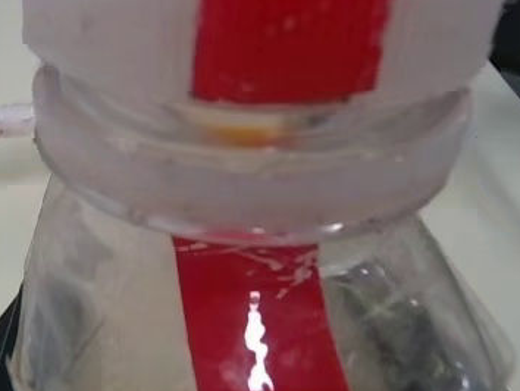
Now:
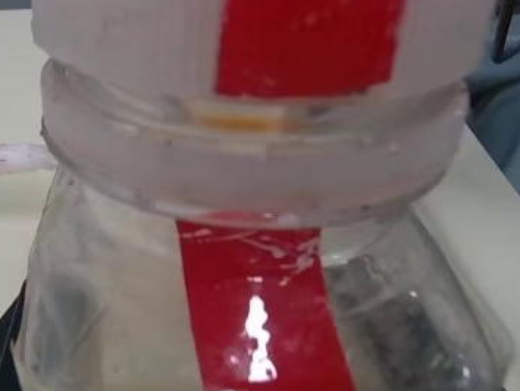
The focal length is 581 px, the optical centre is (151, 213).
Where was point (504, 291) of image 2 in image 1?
out of view
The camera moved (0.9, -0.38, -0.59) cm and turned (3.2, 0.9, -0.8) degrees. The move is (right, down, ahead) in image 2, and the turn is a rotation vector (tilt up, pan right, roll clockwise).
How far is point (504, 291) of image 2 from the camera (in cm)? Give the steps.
In image 1: out of view, so can't triangulate
Estimated depth ≈ 25.2 cm
